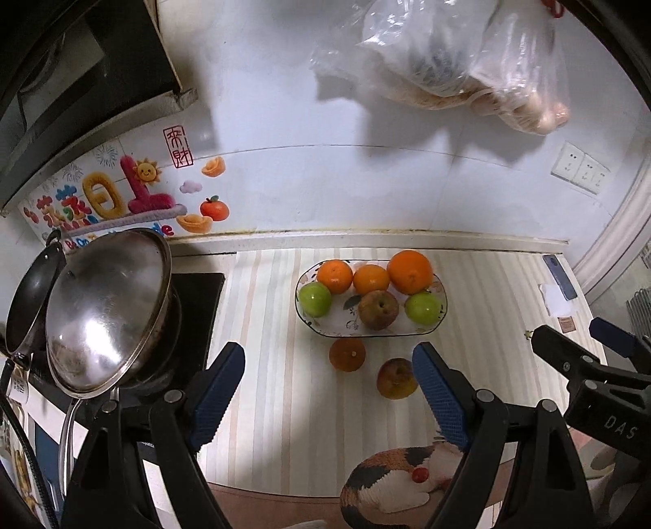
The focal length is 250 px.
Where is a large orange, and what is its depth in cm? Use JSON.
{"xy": [410, 270], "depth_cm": 41.1}
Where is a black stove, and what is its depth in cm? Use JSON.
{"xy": [179, 355], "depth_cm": 38.4}
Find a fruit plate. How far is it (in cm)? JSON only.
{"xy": [342, 322], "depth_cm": 42.8}
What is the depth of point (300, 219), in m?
0.485
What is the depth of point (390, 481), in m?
0.272
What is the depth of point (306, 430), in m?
0.327
